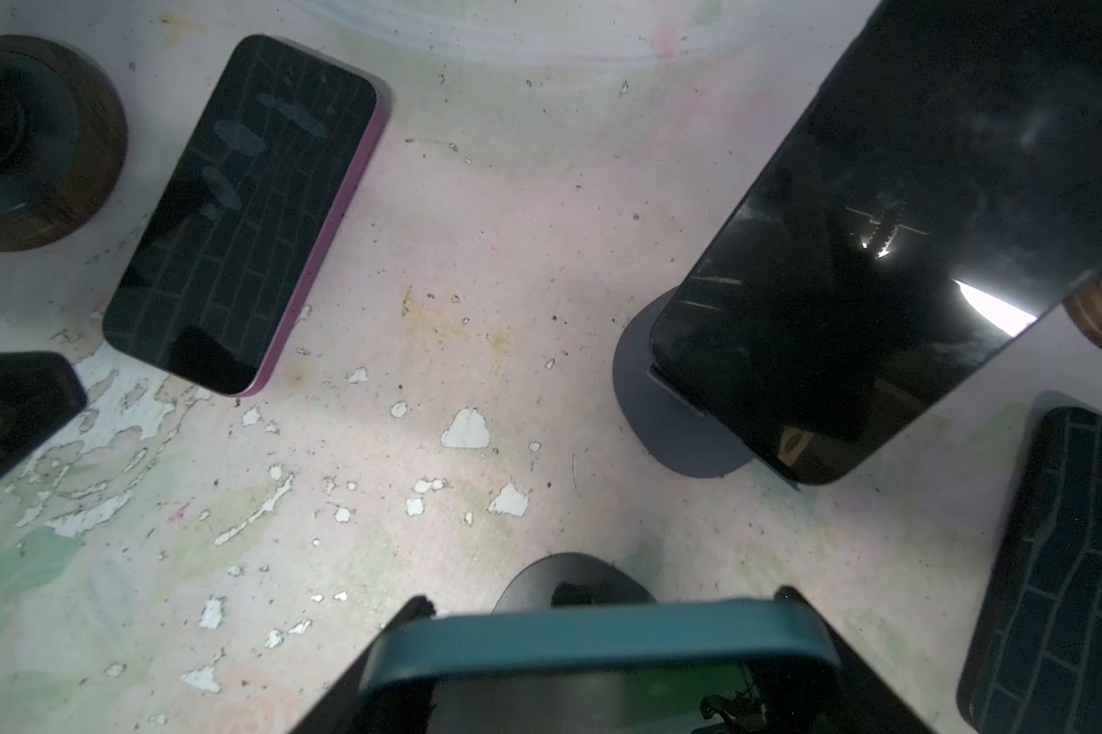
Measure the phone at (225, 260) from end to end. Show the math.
True span: about 14.8 cm
Edges: (173, 373), (321, 57)
Span in pixels = sqrt((321 - 173)^2 + (373 - 57)^2) = 349 px
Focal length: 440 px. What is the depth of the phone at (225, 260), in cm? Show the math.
Distance = focal length * true span / span in pixels = 440 * 14.8 / 349 = 18.7 cm
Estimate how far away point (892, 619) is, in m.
0.202
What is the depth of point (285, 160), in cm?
19.8
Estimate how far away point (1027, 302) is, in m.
0.103
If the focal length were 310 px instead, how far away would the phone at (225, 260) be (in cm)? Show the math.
Distance = focal length * true span / span in pixels = 310 * 14.8 / 349 = 13.1 cm
